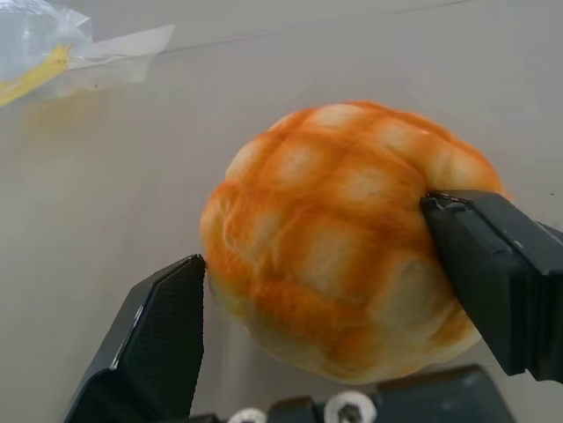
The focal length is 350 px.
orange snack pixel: (353, 243)
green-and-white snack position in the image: No green-and-white snack visible
